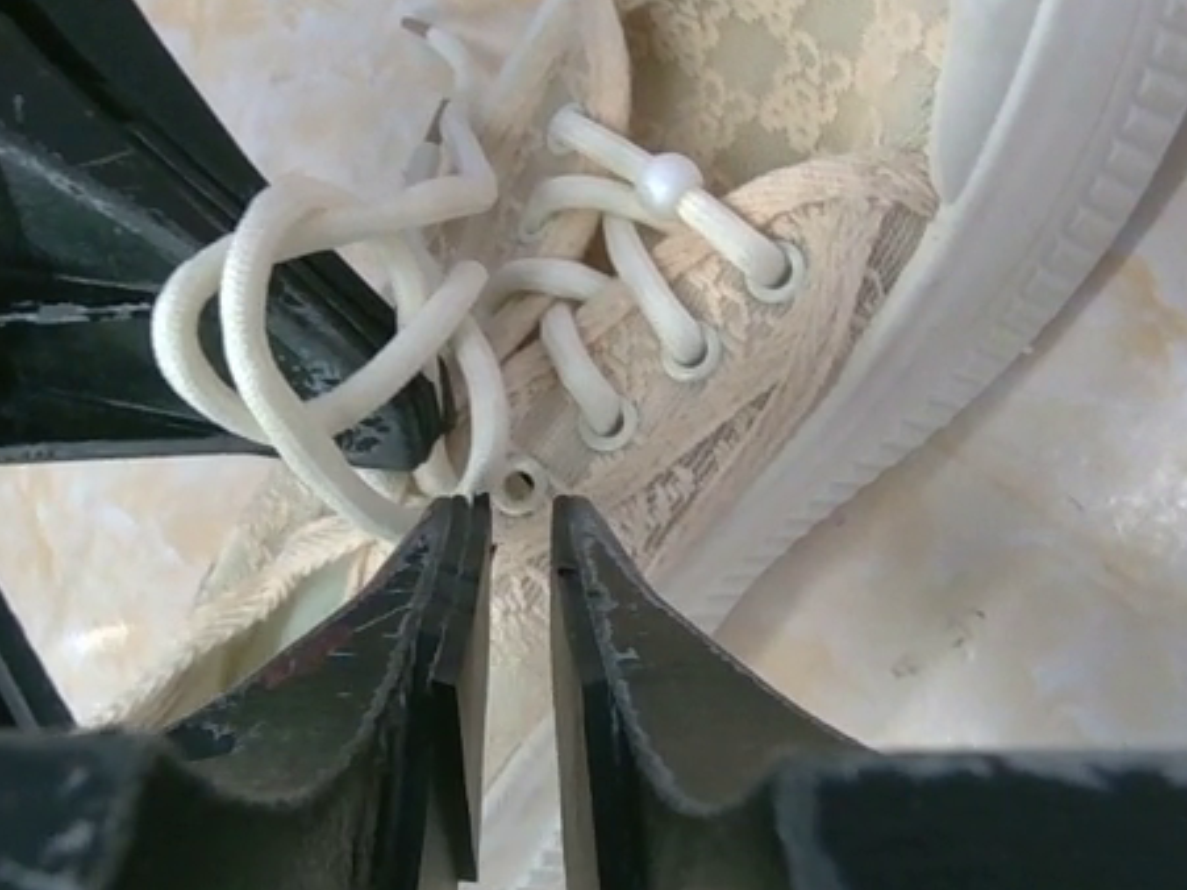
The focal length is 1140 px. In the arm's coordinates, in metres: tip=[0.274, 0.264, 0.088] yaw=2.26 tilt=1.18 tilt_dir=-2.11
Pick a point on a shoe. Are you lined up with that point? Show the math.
Shoe: at (769, 198)
Going straight down, the gripper lands at: (776, 539)
Gap right in the picture ~ 0.028 m
Gap up in the picture ~ 0.045 m
Picture right, in the arm's axes = (cos(yaw), sin(yaw)) = (cos(2.26), sin(2.26)) = (-0.636, 0.772)
Picture up, in the arm's axes = (-sin(yaw), cos(yaw)) = (-0.772, -0.636)
Move = gap right * picture right + gap up * picture up = 0.028 * (-0.636, 0.772) + 0.045 * (-0.772, -0.636) = (-0.053, -0.007) m
Target = tip + move = (0.274, 0.264) + (-0.053, -0.007) = (0.221, 0.257) m
Distance to move = sqrt((-0.053)**2 + (-0.007)**2) = 0.053 m
Lined up (within 0.02 m)? 0.053 >= 0.02, so no
